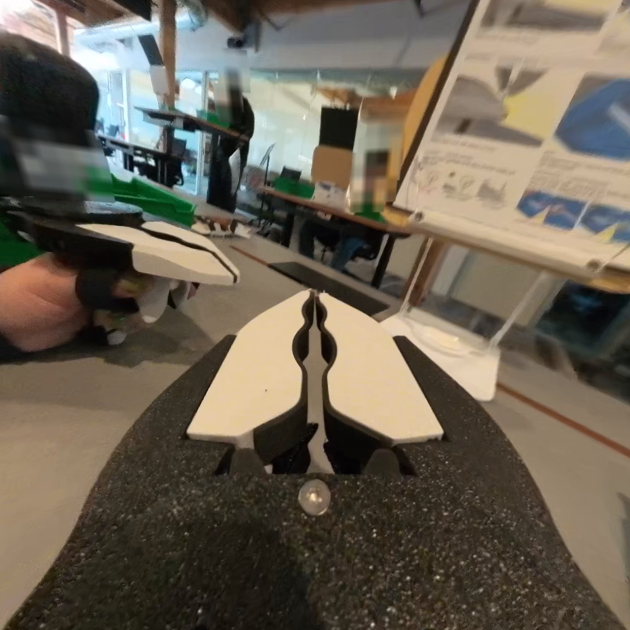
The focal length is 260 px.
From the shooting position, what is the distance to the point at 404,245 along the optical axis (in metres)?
3.816

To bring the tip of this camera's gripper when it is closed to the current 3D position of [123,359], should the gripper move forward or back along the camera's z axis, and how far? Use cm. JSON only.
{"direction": "forward", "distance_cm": 7.9}

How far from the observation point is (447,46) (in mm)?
3064

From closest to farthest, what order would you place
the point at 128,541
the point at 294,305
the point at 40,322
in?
the point at 128,541 < the point at 294,305 < the point at 40,322

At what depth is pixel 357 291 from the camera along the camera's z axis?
1.798 feet

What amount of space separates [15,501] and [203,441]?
14.4 centimetres

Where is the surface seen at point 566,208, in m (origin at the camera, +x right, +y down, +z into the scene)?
(0.289, -0.123, 0.303)

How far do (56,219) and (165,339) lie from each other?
0.425ft

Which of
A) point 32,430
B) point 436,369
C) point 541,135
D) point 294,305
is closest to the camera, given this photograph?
point 436,369

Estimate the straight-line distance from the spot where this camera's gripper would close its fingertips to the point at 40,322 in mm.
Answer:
188

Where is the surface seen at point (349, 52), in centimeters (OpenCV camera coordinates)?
(49.0, -367.2, 370.5)

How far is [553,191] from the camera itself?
1.010 feet

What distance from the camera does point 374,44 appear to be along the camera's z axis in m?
3.504

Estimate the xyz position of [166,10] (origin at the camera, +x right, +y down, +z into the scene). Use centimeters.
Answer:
(-216.8, -444.8, 386.8)

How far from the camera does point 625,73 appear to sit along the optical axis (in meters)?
0.284

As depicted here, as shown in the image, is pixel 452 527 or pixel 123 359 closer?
pixel 452 527

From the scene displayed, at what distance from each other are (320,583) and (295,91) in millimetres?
5884

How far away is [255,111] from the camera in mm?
4976

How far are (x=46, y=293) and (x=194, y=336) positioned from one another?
12.1cm

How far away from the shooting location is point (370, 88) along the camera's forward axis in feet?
13.164

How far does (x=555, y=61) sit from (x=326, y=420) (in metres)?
0.484

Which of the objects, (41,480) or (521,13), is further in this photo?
(521,13)

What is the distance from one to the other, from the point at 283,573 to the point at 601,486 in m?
0.336

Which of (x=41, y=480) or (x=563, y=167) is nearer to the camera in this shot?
(x=41, y=480)

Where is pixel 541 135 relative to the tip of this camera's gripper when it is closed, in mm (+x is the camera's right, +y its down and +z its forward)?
(268, -202, 170)

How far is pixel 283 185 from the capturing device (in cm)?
216.3

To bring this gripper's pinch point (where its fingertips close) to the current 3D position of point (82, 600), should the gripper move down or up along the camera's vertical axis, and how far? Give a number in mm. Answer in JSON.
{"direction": "down", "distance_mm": 51}
